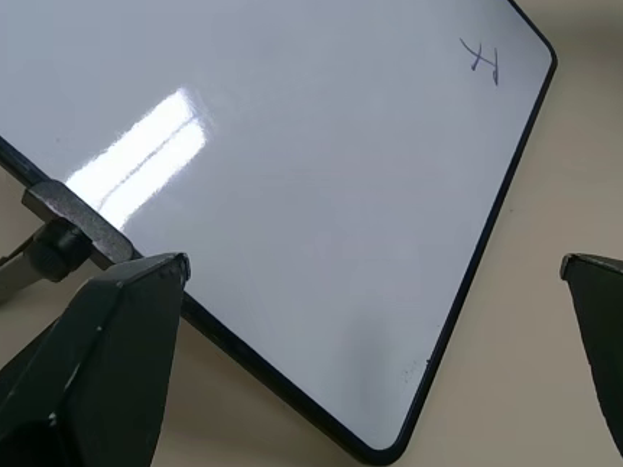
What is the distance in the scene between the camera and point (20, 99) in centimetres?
15.7

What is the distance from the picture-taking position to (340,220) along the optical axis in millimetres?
209

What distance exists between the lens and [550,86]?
328 millimetres

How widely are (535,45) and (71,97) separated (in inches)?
10.60

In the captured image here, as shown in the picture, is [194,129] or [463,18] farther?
[463,18]

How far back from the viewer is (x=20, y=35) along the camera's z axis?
162 millimetres

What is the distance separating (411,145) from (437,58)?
0.191 ft

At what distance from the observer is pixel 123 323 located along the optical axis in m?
0.074

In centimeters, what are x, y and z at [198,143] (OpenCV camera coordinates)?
(-3.6, -2.9, 18.5)

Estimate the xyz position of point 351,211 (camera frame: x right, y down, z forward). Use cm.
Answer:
(1.5, -0.8, 21.3)

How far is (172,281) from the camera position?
0.100 meters

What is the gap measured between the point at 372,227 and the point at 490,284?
0.200ft

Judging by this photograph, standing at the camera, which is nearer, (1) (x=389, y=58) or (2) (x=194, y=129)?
(2) (x=194, y=129)

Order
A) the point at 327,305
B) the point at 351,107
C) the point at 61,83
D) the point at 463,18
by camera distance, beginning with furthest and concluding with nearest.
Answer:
1. the point at 463,18
2. the point at 351,107
3. the point at 327,305
4. the point at 61,83

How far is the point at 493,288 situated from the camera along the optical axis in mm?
236

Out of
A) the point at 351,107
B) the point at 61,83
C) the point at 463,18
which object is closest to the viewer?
the point at 61,83

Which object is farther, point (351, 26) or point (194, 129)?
point (351, 26)

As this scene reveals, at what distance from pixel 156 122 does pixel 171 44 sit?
31 millimetres

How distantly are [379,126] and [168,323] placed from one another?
0.523 feet

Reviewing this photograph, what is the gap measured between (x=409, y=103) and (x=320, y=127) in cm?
5.5

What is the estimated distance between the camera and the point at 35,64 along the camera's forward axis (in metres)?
0.162

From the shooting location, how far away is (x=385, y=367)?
19.9 cm

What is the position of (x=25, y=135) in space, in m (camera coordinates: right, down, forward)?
(-0.077, -0.027, 0.155)
